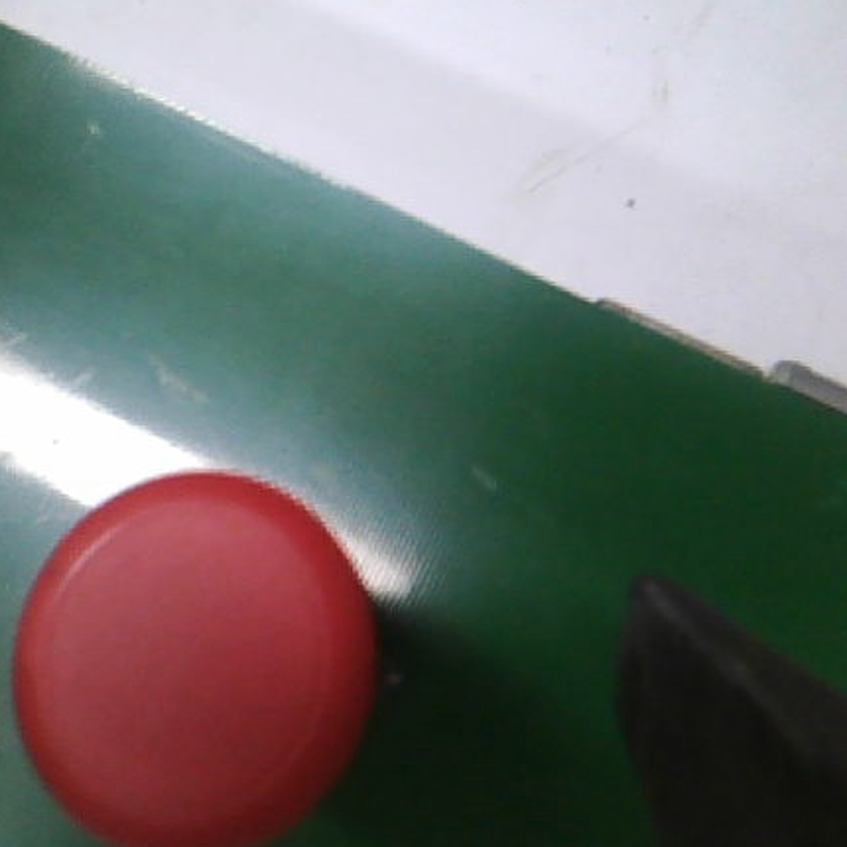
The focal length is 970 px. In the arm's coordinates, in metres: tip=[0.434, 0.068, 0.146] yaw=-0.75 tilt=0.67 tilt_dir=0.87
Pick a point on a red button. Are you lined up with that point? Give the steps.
Red button: pixel (197, 664)
Spot straight below the gripper: (324, 661)
Offset right in the image ≈ -0.013 m
Offset up in the image ≈ -0.001 m
Image right, in the arm's axes = (cos(yaw), sin(yaw)) = (cos(-0.75), sin(-0.75)) = (0.732, -0.682)
Image up, in the arm's axes = (-sin(yaw), cos(yaw)) = (0.682, 0.732)
Move = offset right × image right + offset up × image up = -0.013 × (0.732, -0.682) + (-0.001) × (0.682, 0.732) = (-0.010, 0.008) m
Goal = tip + move = (0.434, 0.068) + (-0.010, 0.008) = (0.424, 0.076) m
Distance to move = √((-0.010)² + 0.008²) = 0.013 m
Lined up (within 0.02 m)? 0.013 < 0.02, so yes
